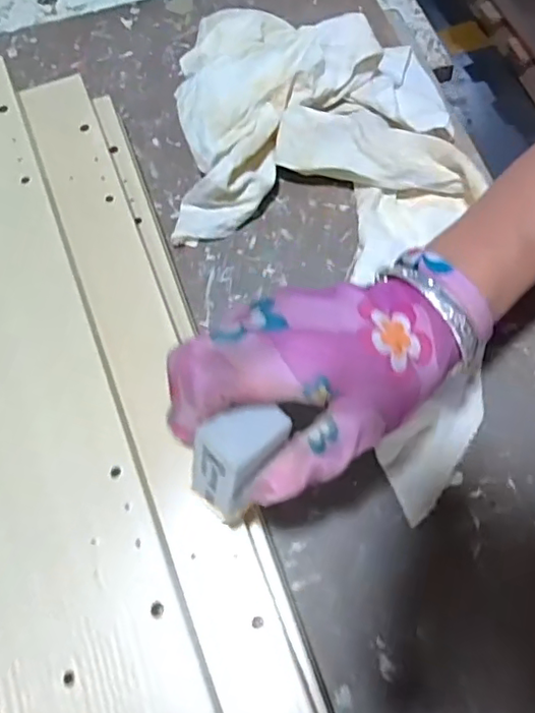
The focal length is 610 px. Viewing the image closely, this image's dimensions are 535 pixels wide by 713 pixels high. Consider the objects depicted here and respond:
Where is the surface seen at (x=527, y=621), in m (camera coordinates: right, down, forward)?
(0.134, 0.136, 0.319)

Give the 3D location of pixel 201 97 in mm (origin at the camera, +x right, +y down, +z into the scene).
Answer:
(-46, -183, 420)

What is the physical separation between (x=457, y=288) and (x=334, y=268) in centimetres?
14.3

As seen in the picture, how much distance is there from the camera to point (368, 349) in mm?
249

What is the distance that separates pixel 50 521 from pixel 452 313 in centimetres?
21.0

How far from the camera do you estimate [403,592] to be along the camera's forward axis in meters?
0.33

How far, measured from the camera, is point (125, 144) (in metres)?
0.43

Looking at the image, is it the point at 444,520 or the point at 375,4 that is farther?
the point at 375,4

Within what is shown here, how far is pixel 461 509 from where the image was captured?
341 millimetres

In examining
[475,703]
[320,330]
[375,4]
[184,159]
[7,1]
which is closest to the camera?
[320,330]

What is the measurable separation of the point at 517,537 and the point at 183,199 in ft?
0.99

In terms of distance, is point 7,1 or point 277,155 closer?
point 277,155

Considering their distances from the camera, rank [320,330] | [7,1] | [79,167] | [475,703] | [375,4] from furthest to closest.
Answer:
1. [7,1]
2. [375,4]
3. [79,167]
4. [475,703]
5. [320,330]

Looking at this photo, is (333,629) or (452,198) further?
(452,198)

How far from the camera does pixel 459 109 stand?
1.60 metres

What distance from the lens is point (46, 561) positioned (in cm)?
29.6

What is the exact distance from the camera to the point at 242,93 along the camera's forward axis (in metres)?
0.42

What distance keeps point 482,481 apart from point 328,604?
108 millimetres

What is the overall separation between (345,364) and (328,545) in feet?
0.46

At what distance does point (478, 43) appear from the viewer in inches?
68.57

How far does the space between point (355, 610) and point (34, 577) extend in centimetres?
15.8

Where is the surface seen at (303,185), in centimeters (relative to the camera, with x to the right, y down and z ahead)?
(2.6, -12.4, 43.2)

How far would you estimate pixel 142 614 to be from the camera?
28.0 cm
